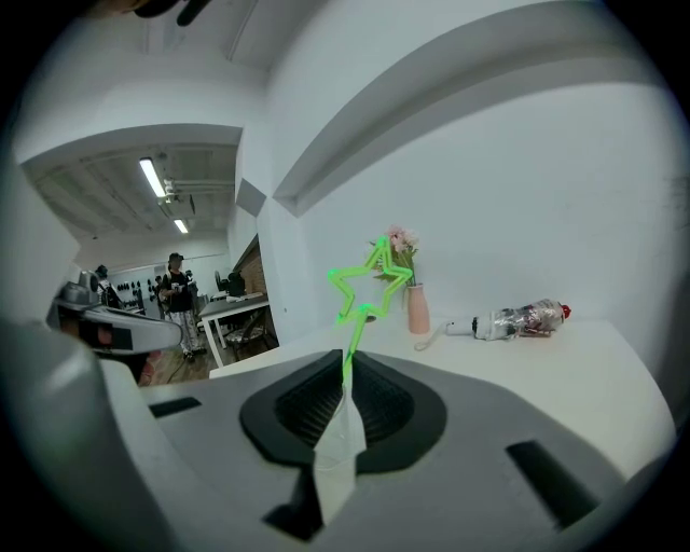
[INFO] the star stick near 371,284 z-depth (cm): 64.7
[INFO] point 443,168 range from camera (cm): 37.3
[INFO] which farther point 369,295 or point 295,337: point 295,337
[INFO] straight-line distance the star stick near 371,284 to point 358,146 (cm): 57.4
